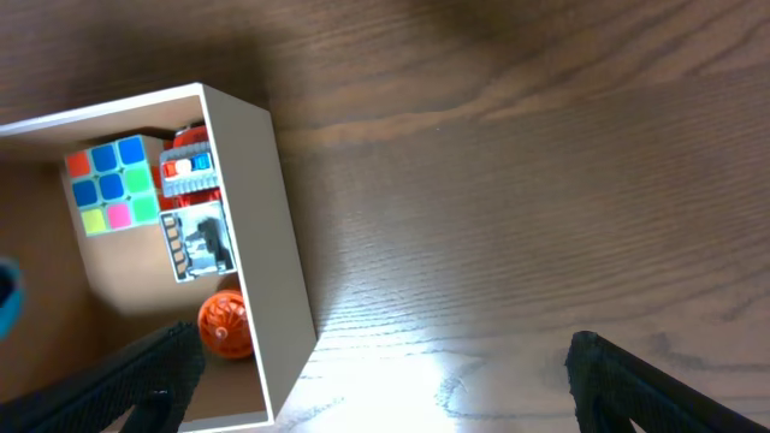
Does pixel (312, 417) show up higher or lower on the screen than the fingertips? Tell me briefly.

Pixel (312, 417) is lower in the image.

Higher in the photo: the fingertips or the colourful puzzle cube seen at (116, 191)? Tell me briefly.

The colourful puzzle cube seen at (116, 191) is higher in the photo.

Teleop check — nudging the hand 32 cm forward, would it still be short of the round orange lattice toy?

No.

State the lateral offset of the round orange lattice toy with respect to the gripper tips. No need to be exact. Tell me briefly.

My estimate is 11 cm left.

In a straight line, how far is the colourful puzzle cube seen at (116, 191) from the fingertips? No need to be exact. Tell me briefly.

About 24 cm straight-line.

